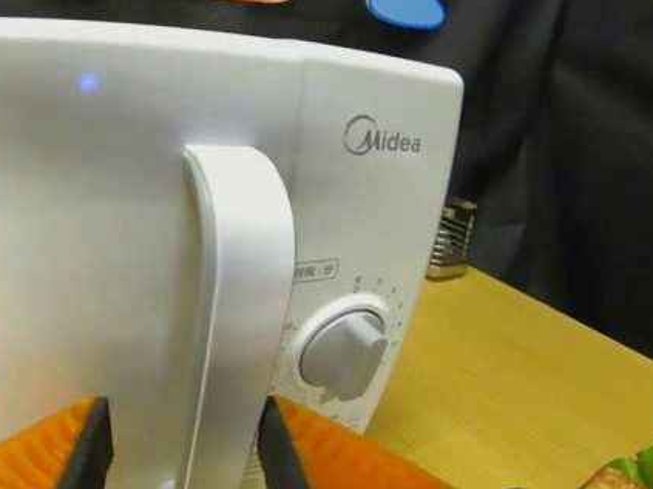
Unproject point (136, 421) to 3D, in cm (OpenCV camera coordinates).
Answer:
(-5.7, 6.8, 14.4)

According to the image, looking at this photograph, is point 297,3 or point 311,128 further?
point 297,3

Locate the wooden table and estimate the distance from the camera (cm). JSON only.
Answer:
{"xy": [553, 367], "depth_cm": 43.1}

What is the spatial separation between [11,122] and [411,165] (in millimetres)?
122

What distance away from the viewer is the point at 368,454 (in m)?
0.12

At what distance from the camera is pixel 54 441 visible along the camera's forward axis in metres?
0.10

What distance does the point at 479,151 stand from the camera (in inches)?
33.65

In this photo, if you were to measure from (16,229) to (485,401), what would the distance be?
0.37 metres

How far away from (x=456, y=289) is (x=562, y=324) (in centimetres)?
14.8

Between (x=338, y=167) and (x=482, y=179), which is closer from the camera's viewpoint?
(x=338, y=167)

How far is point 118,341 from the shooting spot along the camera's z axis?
0.13 metres

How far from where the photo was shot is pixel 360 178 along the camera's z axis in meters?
0.15

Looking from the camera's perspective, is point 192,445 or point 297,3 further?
point 297,3

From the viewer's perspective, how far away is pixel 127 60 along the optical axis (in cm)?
10.0

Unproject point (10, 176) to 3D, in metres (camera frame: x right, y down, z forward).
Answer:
(-0.071, -0.017, 0.095)

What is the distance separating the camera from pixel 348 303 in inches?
6.58

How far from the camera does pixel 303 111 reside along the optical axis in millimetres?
130

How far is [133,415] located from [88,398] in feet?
0.06
